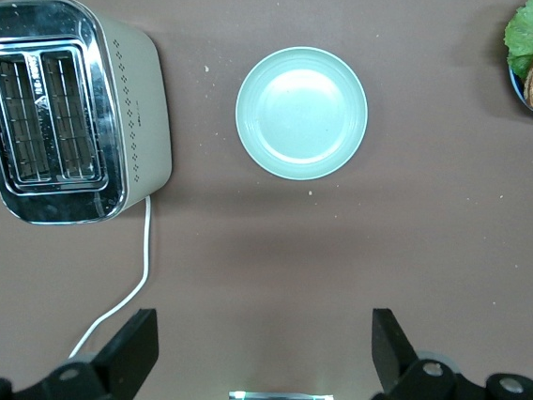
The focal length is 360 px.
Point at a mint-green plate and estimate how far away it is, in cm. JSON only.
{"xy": [301, 106], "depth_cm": 56.5}
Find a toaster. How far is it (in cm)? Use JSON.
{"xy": [78, 125], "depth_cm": 42.5}
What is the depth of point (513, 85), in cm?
54.7
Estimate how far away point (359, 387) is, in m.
0.678
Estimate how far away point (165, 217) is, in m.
0.612
